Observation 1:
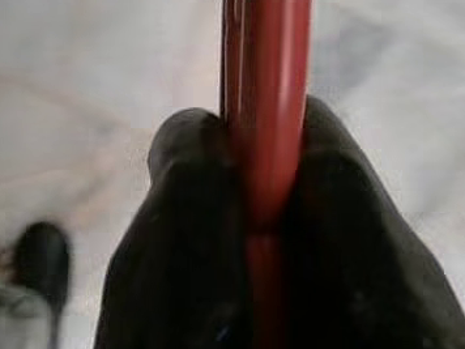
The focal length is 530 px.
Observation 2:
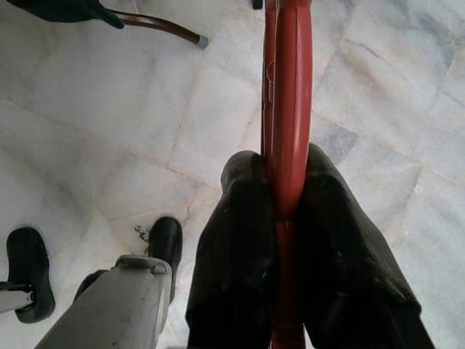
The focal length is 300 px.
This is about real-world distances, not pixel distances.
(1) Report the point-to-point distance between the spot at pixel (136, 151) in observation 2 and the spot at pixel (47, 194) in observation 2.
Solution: I get 207 millimeters.
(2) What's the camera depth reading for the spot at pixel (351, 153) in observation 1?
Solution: Depth: 71 millimeters.
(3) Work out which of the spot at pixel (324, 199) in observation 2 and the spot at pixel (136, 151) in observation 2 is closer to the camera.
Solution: the spot at pixel (324, 199) in observation 2
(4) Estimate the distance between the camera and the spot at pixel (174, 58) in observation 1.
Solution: 649 millimeters or so.
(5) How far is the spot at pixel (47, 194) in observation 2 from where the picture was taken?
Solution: Close to 621 millimeters.
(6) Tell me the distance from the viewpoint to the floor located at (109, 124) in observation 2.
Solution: Looks like 641 millimeters.
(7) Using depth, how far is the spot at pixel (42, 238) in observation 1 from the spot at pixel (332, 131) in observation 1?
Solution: Roughly 570 millimeters in a straight line.
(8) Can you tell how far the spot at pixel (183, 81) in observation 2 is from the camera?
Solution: Maybe 661 millimeters.
